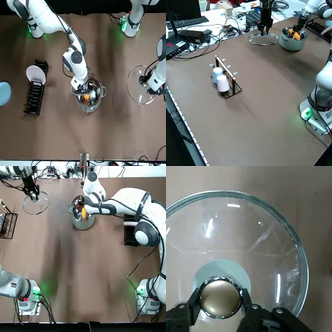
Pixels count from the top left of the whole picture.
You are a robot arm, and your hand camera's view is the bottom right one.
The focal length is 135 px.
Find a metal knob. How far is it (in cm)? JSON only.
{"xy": [221, 294], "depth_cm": 13.6}
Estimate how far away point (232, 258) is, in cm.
42.1
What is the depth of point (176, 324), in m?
0.08
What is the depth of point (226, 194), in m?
0.20
